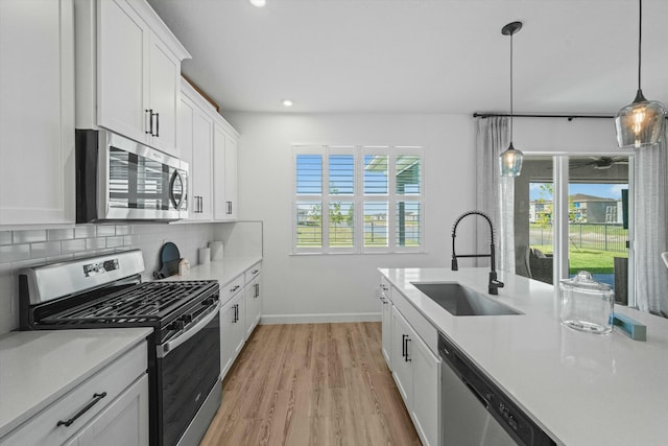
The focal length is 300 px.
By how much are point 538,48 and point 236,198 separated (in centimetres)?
338

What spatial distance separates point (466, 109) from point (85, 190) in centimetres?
399

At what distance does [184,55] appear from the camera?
2.14 m

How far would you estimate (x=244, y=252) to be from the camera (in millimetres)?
3869

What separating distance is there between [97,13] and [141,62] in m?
0.34

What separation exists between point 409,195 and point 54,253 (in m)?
3.52

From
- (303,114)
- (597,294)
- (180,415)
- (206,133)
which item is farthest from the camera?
(303,114)

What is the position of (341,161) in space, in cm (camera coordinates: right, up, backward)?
(10, 81, -395)

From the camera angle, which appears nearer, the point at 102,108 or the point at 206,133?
the point at 102,108

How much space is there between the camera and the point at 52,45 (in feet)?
3.85

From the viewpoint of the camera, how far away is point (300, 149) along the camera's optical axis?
3900 mm

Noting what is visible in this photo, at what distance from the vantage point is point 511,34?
2281 mm

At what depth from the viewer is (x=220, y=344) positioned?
7.50ft

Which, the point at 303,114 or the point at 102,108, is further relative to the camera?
the point at 303,114

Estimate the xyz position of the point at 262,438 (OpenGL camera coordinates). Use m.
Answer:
(-0.45, -1.34, -1.87)

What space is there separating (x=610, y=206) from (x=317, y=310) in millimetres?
4393

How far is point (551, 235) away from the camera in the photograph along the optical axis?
4.15 meters

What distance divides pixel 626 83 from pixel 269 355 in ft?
15.4

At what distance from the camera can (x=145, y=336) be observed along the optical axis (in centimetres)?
129

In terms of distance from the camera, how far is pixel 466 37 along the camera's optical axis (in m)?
2.32

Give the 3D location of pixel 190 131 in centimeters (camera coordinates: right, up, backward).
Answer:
(-120, 77, -250)

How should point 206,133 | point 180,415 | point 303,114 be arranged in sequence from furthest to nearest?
1. point 303,114
2. point 206,133
3. point 180,415
